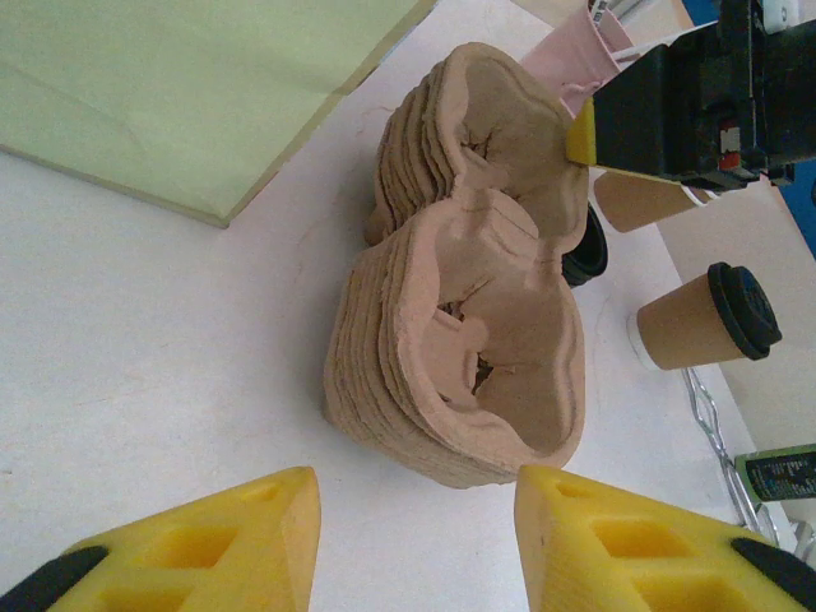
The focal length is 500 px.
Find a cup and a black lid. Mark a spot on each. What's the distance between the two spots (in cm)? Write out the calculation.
Cup: at (715, 319), depth ≈ 40.8 cm
Black lid: at (741, 300), depth ≈ 40.1 cm
Offset across the image ≈ 2.3 cm
Depth offset = 40.8 - 40.1 = 0.7 cm
Straight-line distance = sqrt(offset across the image^2 + depth offset^2) = sqrt(2.3^2 + 0.7^2) = 2.4 cm
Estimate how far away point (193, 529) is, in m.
0.07
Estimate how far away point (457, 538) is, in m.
0.26
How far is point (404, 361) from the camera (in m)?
0.17
